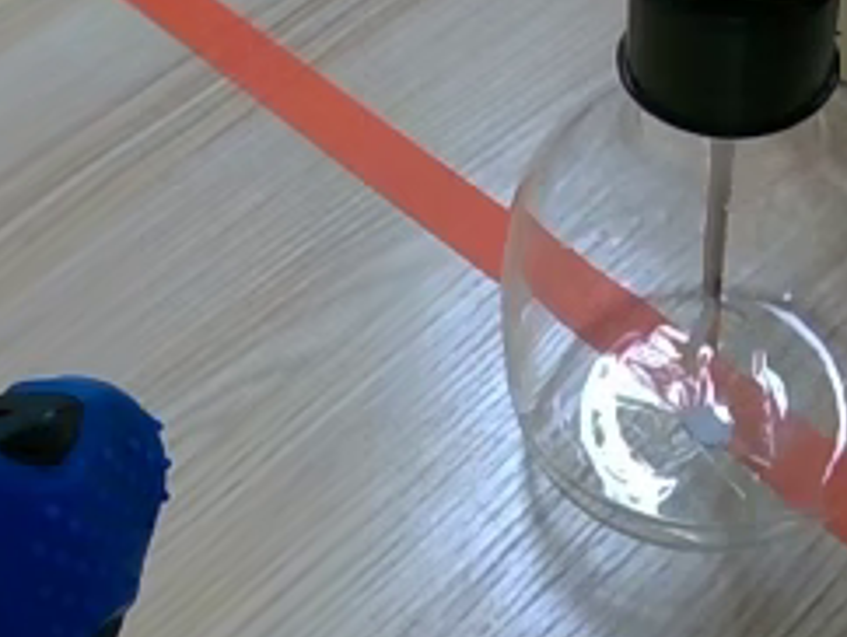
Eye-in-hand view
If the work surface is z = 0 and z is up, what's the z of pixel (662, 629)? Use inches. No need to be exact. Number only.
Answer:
0
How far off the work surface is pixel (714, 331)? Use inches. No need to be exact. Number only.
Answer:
3
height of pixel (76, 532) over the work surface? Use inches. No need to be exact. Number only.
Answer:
8
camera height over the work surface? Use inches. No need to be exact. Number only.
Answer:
12
